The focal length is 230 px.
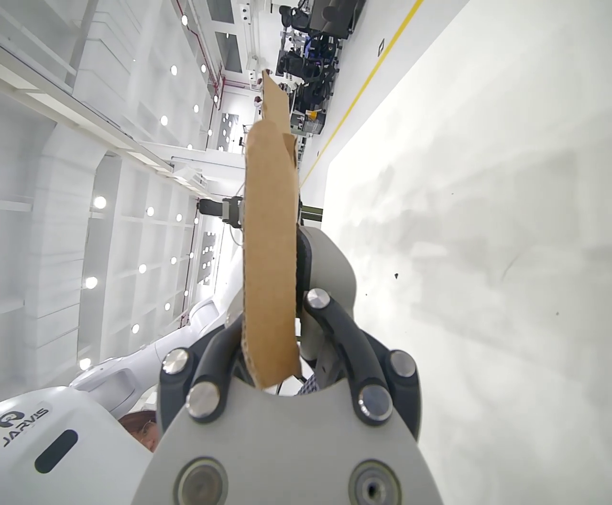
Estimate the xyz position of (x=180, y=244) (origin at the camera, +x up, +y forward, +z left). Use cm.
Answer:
(-17.0, 602.0, 326.8)

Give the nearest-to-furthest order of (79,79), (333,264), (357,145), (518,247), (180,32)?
(333,264) → (518,247) → (357,145) → (79,79) → (180,32)

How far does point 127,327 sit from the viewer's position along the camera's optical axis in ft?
14.74

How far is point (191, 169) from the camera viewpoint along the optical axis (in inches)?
184.48

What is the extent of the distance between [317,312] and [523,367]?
0.574 ft

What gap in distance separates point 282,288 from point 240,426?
0.142ft

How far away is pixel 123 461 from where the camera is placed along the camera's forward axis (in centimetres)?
29.1

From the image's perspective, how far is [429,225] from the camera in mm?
269

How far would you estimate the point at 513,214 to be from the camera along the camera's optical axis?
170mm

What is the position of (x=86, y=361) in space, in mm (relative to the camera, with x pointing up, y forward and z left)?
(-2208, 3660, 3837)

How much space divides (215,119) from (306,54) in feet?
14.41

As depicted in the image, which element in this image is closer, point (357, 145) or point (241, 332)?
point (241, 332)

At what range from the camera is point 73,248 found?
3.51 meters

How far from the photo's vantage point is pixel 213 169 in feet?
15.38

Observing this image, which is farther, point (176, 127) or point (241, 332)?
point (176, 127)

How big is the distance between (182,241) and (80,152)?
9.925ft

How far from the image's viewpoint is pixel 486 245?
190 millimetres

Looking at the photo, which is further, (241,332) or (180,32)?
(180,32)

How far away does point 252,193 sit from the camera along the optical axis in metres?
0.08

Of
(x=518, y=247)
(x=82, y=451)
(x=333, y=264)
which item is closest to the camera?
(x=333, y=264)

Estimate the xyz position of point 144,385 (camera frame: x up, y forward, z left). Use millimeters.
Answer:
(-341, 486, 364)

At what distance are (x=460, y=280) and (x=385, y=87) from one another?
1.84 meters

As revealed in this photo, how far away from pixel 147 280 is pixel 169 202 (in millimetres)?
1919
